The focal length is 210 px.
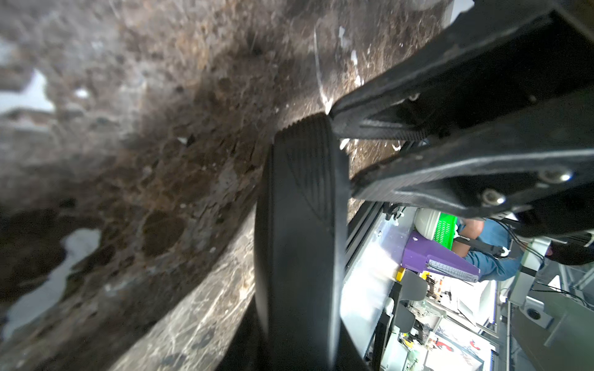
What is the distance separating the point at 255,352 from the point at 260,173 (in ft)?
0.238

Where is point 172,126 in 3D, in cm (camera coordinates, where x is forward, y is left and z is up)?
(7.4, 4.3, 1.8)

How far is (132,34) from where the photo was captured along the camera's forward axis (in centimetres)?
6.0

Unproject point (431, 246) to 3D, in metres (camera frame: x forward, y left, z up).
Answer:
(0.701, -0.471, -0.210)

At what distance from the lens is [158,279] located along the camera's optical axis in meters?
0.083

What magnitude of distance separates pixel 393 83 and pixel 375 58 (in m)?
0.133

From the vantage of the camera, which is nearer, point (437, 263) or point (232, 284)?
point (232, 284)

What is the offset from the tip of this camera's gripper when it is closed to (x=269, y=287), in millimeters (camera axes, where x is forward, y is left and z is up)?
(-40, 6, 24)

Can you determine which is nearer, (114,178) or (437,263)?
(114,178)

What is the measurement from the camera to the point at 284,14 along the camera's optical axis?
10.1 cm

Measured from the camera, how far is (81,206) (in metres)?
0.061

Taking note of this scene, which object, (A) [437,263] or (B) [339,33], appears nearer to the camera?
(B) [339,33]

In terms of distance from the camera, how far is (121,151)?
65mm

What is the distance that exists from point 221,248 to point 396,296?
0.783 metres

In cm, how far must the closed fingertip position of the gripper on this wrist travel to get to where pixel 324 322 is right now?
4.3

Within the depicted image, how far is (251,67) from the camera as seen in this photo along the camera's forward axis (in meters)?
0.094

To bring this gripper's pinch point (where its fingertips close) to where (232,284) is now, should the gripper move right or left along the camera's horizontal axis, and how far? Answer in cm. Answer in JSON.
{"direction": "left", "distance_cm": 3.3}

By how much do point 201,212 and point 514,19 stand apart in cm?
13.0

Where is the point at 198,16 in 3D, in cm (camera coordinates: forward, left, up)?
(7.3, 3.3, 5.4)

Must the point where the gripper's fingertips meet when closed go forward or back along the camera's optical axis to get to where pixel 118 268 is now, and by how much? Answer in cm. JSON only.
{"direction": "back", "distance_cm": 2.4}

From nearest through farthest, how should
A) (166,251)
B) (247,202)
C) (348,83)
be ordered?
1. (166,251)
2. (247,202)
3. (348,83)

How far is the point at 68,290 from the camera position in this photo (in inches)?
2.46

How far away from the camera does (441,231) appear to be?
29.35 inches

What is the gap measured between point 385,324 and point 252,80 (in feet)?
2.604

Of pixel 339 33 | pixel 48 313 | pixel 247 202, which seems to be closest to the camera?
pixel 48 313

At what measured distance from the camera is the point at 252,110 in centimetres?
9.9
